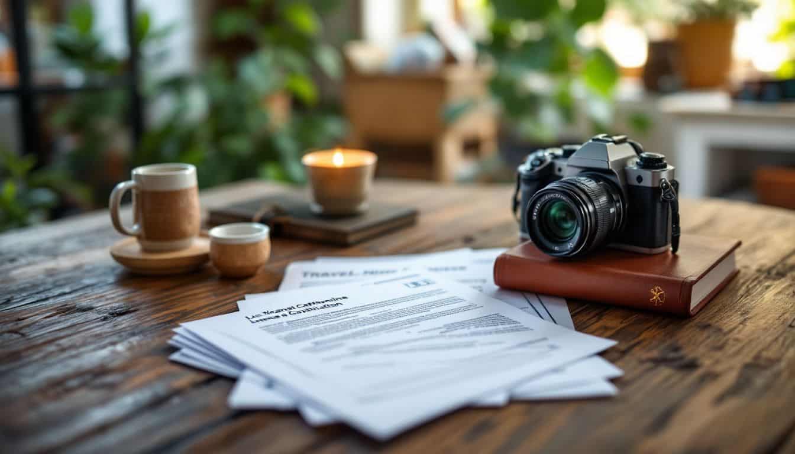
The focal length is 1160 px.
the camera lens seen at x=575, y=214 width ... 0.069m
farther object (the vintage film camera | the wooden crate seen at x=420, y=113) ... The wooden crate
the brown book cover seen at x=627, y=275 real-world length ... 0.213m
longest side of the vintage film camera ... 0.149m
